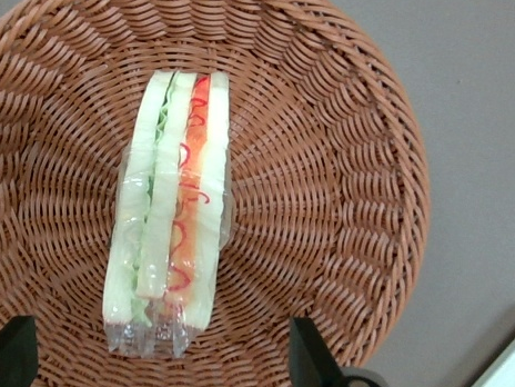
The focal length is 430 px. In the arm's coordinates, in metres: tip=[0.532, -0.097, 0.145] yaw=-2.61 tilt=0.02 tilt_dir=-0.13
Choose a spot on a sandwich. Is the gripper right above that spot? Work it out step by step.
Sandwich: pixel (168, 215)
Going straight down, the gripper lands at: (169, 305)
Offset right in the image ≈ -0.001 m
Offset up in the image ≈ 0.033 m
Image right, in the arm's axes = (cos(yaw), sin(yaw)) = (cos(-2.61), sin(-2.61)) = (-0.862, -0.507)
Image up, in the arm's axes = (-sin(yaw), cos(yaw)) = (0.507, -0.862)
Move = offset right × image right + offset up × image up = -0.001 × (-0.862, -0.507) + 0.033 × (0.507, -0.862) = (0.018, -0.028) m
New position = tip + move = (0.532, -0.097) + (0.018, -0.028) = (0.550, -0.125) m
Distance to move = √(0.018² + (-0.028)²) = 0.033 m
Lined up (within 0.02 m)? 0.033 ≥ 0.02, so no
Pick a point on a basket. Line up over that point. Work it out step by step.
Basket: pixel (340, 192)
Going straight down, the gripper lands at: (169, 305)
Offset right in the image ≈ 0.107 m
Offset up in the image ≈ 0.025 m
Image right, in the arm's axes = (cos(yaw), sin(yaw)) = (cos(-2.61), sin(-2.61)) = (-0.862, -0.507)
Image up, in the arm's axes = (-sin(yaw), cos(yaw)) = (0.507, -0.862)
Move = offset right × image right + offset up × image up = 0.107 × (-0.862, -0.507) + 0.025 × (0.507, -0.862) = (-0.080, -0.076) m
New position = tip + move = (0.532, -0.097) + (-0.080, -0.076) = (0.452, -0.173) m
Distance to move = √((-0.080)² + (-0.076)²) = 0.110 m
Lined up to begin with (within 0.02 m)? 0.110 ≥ 0.02, so no
